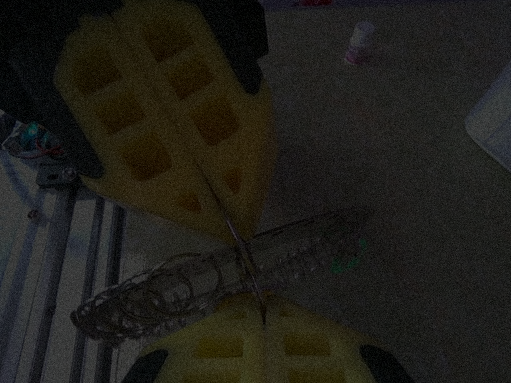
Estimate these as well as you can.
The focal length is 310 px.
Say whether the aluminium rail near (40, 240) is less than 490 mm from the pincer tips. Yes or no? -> yes
